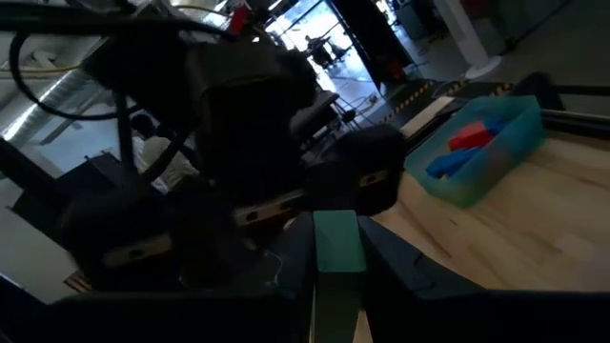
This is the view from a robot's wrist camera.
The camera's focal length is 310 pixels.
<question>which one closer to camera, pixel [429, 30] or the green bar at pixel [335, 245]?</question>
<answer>the green bar at pixel [335, 245]</answer>
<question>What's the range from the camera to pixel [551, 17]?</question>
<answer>8.5 feet</answer>
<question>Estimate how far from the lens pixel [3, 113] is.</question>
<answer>11.7 feet</answer>
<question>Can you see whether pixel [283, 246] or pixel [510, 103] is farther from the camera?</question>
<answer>pixel [510, 103]</answer>
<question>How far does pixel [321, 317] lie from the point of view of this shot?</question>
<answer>0.3 feet</answer>
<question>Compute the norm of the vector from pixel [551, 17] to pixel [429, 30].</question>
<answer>5.6 feet</answer>
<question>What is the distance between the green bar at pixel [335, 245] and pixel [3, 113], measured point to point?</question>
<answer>16.5 feet</answer>
